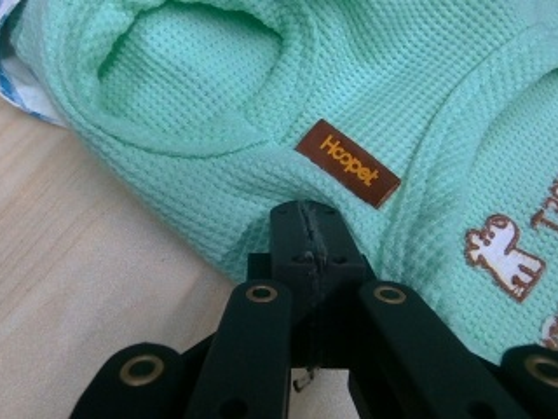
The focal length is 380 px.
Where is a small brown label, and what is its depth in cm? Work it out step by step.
Pixel: (326, 145)
Edge pixels: (308, 133), (389, 194)
Size in pixels = sqrt((389 - 308)**2 + (194 - 133)**2) = 101 px
True size ~ 2.7 cm
Depth = focal length * true size / size in pixels = 380 * 2.7 / 101 = 10.2 cm
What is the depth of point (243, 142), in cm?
9.6
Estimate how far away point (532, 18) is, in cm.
11.5
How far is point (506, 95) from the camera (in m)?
0.120
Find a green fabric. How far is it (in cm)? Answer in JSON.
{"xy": [473, 88], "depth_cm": 12.0}
